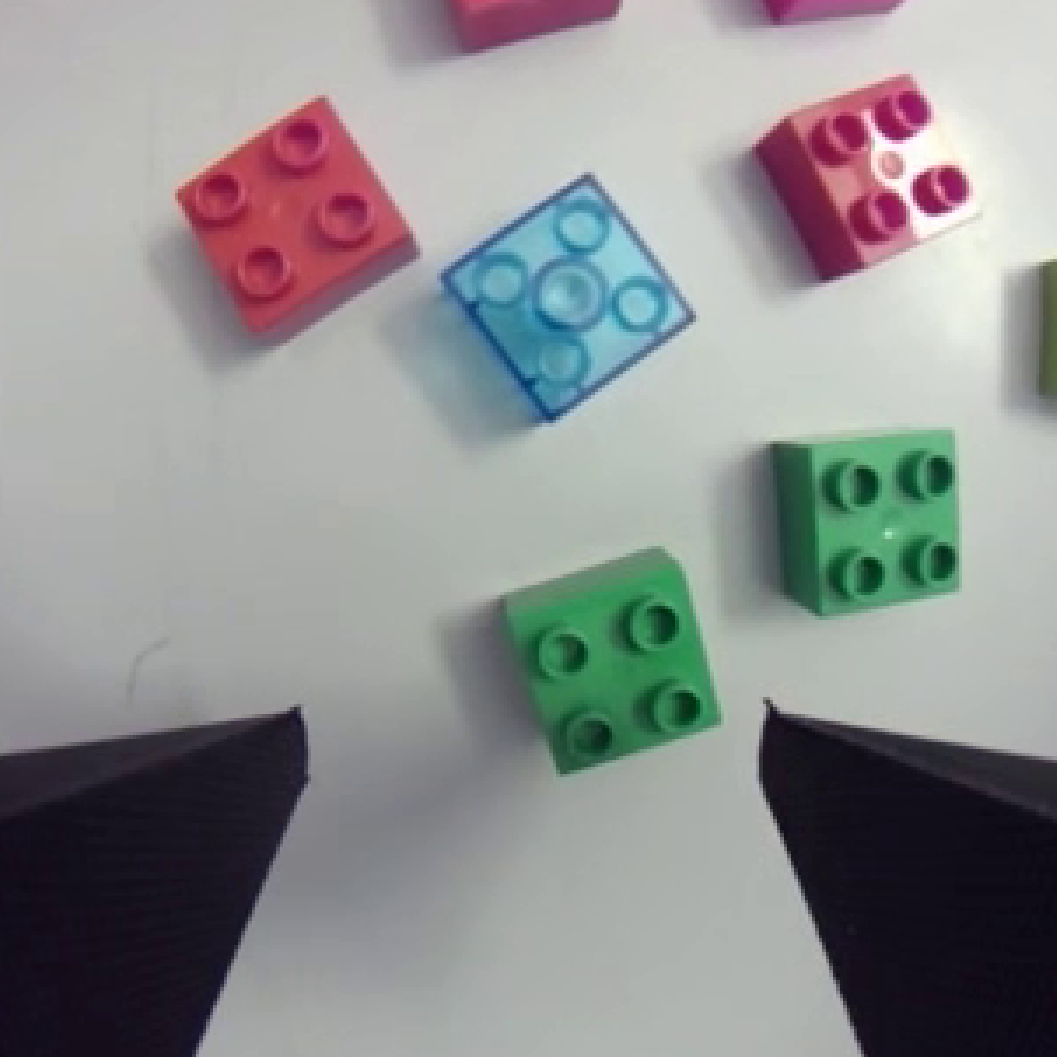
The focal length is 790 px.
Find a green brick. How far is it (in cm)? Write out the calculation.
Location: (617, 659)
Edge pixels: (530, 686), (697, 633)
Size in the image = sqrt((697 - 530)^2 + (686 - 633)^2) = 175 px
Physical size: about 3.0 cm
Distance = focal length * physical size / size in the image = 790 * 3.0 / 175 = 13.5 cm
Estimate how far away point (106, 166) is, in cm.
13.6
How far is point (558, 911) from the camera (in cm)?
16.5
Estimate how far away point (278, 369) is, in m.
0.145
